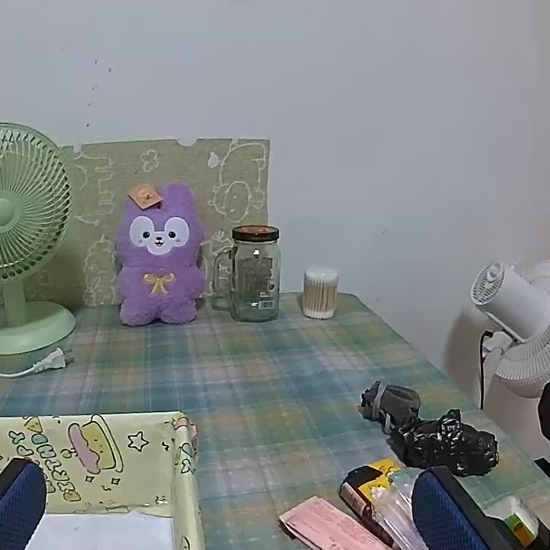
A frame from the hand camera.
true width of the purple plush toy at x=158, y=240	12.6 cm.
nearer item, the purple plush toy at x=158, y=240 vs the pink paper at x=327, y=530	The pink paper.
